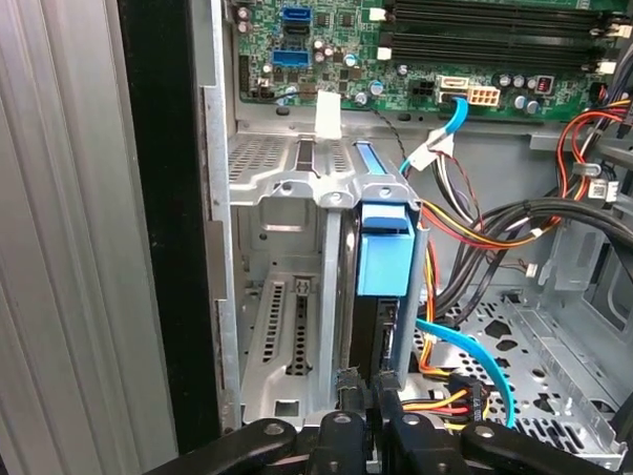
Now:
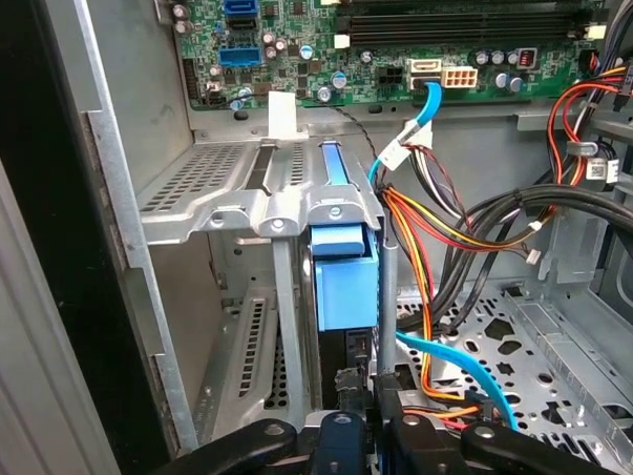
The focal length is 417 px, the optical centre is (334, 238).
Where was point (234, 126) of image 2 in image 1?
[275, 120]
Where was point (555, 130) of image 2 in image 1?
[564, 152]
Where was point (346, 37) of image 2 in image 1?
[388, 50]
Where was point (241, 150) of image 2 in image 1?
[284, 142]
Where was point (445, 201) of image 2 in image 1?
[460, 206]
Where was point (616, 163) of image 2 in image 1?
[616, 184]
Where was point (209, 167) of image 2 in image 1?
[258, 152]
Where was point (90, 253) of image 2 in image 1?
[187, 203]
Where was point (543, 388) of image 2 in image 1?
[535, 381]
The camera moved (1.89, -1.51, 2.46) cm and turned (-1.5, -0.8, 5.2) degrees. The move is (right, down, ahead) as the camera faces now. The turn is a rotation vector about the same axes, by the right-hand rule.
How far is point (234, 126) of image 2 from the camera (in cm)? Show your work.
Same point in image 1: (275, 120)
Lens distortion: small
Without the rotation = (275, 120) rotated by (1.5, 0.8, -5.2) degrees = (269, 114)
Parallax in x = 269 - 234 = 35 px
Pixels from centre = 269 - 334 = -65 px
Depth = (focal length * move right - pixels from centre * move ahead) / parallax = (417 * 1.89 - (-65) * 2.46) / 35 = (788.13 - (-159.9)) / 35 = 948.03 / 35 = 27.1 cm
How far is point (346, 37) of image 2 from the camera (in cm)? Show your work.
Same point in image 1: (388, 50)
Lens distortion: small
Without the rotation = (388, 50) rotated by (1.5, 0.8, -5.2) degrees = (377, 32)
Parallax in x = 377 - 346 = 31 px
Pixels from centre = 377 - 334 = 43 px
Depth = (focal length * move right - pixels from centre * move ahead) / parallax = (417 * 1.89 - 43 * 2.46) / 31 = (788.13 - 105.78) / 31 = 682.35 / 31 = 22.0 cm
